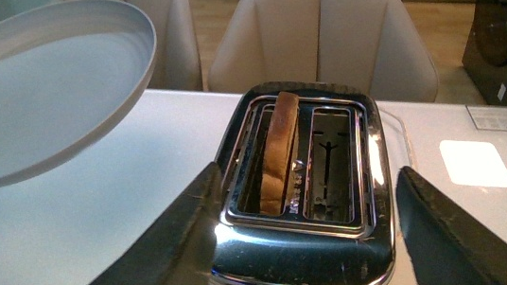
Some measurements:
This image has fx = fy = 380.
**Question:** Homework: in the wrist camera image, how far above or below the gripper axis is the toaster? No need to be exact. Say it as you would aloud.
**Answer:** Down sixteen centimetres.

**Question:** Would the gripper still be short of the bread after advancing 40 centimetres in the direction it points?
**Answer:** No.

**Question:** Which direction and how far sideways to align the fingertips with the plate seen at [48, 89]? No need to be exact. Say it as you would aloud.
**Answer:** Left twenty-one centimetres.

